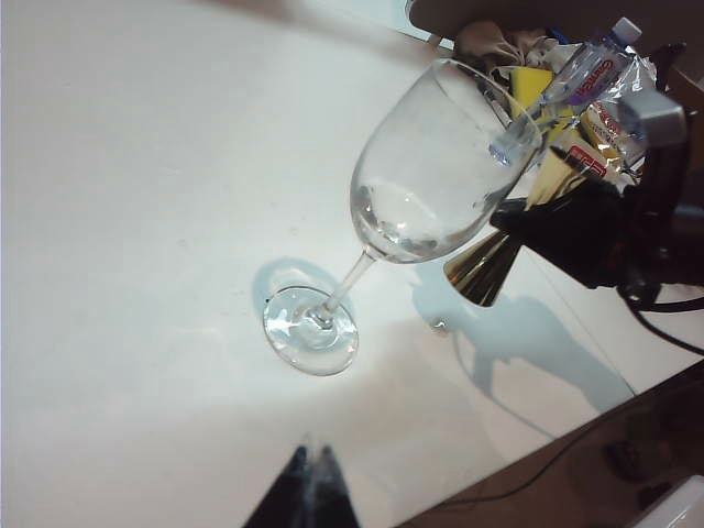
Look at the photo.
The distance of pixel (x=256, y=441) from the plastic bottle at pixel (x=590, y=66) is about 57.4 cm.
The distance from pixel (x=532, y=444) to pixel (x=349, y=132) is 37.8 cm.
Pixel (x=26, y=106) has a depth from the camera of 36.1 cm.
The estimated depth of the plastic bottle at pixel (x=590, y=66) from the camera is 60.5 cm.
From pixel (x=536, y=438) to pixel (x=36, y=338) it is 36.1 cm.
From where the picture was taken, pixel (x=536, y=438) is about 41.0 cm away.
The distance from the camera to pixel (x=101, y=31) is 46.1 cm.
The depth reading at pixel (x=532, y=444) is 40.3 cm.
